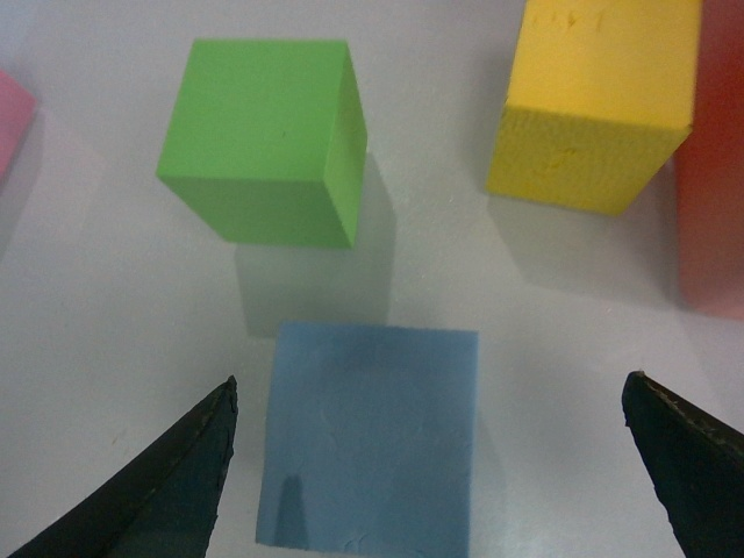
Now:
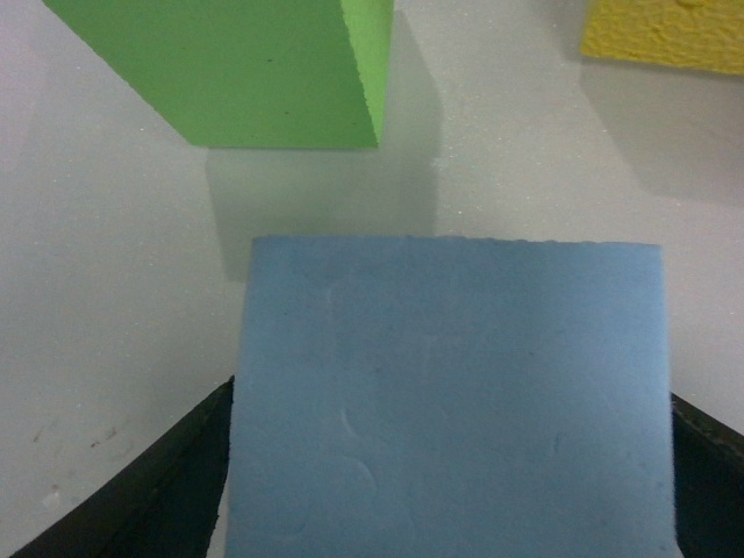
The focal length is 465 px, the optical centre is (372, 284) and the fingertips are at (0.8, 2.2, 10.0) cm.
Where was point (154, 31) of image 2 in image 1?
[219, 195]
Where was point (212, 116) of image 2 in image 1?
[244, 230]
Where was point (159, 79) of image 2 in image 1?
[216, 214]
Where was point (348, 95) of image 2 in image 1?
[331, 225]
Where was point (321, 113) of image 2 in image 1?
[314, 232]
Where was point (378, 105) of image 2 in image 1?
[352, 227]
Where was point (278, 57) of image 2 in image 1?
[290, 207]
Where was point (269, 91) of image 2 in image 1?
[282, 220]
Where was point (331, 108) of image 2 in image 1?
[321, 230]
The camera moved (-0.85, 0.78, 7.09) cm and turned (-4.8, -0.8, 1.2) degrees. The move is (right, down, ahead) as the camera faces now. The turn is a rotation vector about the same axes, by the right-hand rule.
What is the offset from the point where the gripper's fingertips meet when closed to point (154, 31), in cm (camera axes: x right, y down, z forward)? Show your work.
Match in image 1: (219, 195)
Lens distortion: small
With the camera's turn undone = (219, 195) rotated by (4.8, 0.8, -1.2) degrees = (221, 158)
Parallax in y = 158 − 31 = 127 px
Pixels from centre = 158 − 284 = -126 px
Depth = (focal length × move down − pixels from centre × move ahead) / parallax = (465 × 0.78 − (-126) × 7.09) / 127 = (362.7 − (-893.34)) / 127 = 1256.04 / 127 = 9.9 cm
Right of the camera = (x − centre x) × depth / focal length = (154 − 372) × 9.9 / 465 = -4.6 cm
Down from the camera = (y − centre y) × depth / focal length = (31 − 284) × 9.9 / 465 = -5.4 cm
Offset = (right, down, depth) − fingertips = (-4.6, -5.4, 9.9) − (0.8, 2.2, 10.0) = (-5.4, -7.6, -0.1) cm
Between the fingers? no
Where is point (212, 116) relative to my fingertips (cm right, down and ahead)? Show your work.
Match in image 1: (244, 230)
Lens distortion: small
With the camera's turn undone = (244, 230) rotated by (4.8, 0.8, -1.2) degrees = (248, 193)
Parallax in y = 193 − 116 = 77 px
Pixels from centre = 193 − 284 = -91 px
Depth = (focal length × move down − pixels from centre × move ahead) / parallax = (465 × 0.78 − (-91) × 7.09) / 77 = (362.7 − (-645.19)) / 77 = 1007.89 / 77 = 13.1 cm
Right of the camera = (x − centre x) × depth / focal length = (212 − 372) × 13.1 / 465 = -4.5 cm
Down from the camera = (y − centre y) × depth / focal length = (116 − 284) × 13.1 / 465 = -4.7 cm
Offset = (right, down, depth) − fingertips = (-4.5, -4.7, 13.1) − (0.8, 2.2, 10.0) = (-5.3, -6.9, 3.1) cm
Between the fingers? no
